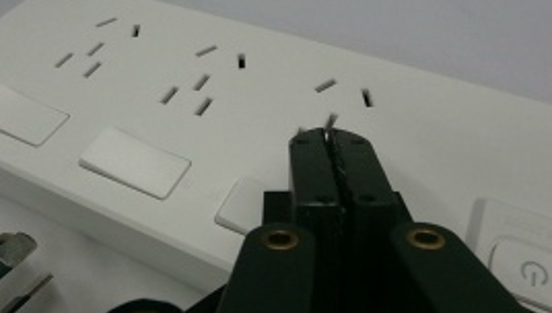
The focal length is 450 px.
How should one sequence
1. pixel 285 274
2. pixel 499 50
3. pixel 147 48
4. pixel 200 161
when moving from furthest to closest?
pixel 499 50 > pixel 147 48 > pixel 200 161 > pixel 285 274

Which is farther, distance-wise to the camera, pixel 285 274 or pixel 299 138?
pixel 299 138

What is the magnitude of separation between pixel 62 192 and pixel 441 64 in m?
0.145

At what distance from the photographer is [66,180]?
0.123 meters

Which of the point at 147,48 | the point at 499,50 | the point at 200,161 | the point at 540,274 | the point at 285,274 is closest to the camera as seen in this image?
the point at 285,274

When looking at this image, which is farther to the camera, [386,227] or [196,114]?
[196,114]

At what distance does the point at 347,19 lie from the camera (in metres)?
0.200

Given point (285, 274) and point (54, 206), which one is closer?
point (285, 274)

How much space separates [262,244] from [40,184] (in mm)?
83

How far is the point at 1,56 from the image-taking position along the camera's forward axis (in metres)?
0.157

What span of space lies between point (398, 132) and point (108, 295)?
0.093 meters

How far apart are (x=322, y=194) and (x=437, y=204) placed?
0.152ft

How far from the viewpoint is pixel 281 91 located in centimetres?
13.9

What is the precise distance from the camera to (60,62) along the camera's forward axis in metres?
0.153

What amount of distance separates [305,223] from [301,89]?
0.071m

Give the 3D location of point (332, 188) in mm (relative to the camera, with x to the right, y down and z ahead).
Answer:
(10, 6, 81)

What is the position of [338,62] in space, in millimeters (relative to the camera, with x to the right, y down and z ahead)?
(21, -31, 146)

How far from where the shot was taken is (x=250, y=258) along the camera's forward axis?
0.217ft

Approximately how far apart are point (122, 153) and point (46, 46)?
0.064m

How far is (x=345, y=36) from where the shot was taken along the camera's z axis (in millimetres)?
193

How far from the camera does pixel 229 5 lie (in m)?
0.211

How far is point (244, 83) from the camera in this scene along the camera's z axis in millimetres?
142

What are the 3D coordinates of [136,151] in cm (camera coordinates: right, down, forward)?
(-3.9, -0.2, 12.6)
